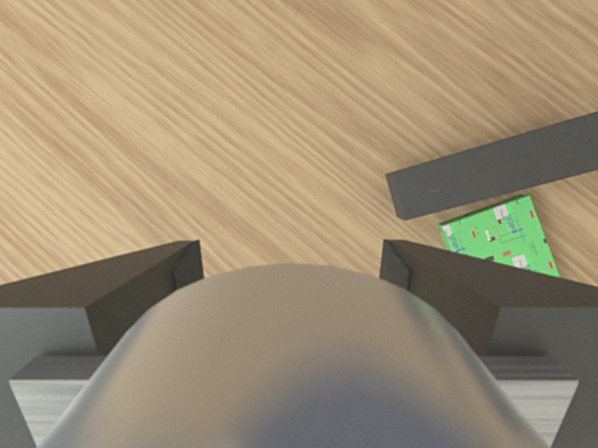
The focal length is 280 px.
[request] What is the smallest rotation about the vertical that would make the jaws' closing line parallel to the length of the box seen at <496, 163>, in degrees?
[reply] about 17°
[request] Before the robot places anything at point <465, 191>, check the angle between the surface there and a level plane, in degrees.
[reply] about 0°
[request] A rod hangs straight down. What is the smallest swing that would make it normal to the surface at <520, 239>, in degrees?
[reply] about 0°
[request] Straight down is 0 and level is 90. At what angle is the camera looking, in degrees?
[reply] about 11°
